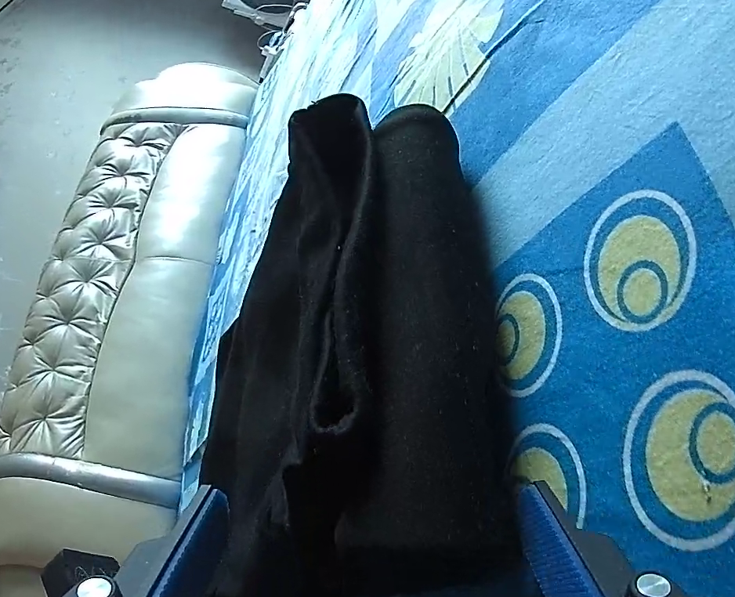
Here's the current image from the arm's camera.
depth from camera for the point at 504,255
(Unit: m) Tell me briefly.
It's roughly 0.173 metres from the lens.
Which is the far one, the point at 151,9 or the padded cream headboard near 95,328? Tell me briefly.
The point at 151,9 is further.
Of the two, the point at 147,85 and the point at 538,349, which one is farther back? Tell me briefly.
The point at 147,85, I'd say.
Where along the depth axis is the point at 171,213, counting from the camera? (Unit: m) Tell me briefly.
Maybe 1.383 metres.
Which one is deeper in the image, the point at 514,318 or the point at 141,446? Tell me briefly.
Looks like the point at 141,446.
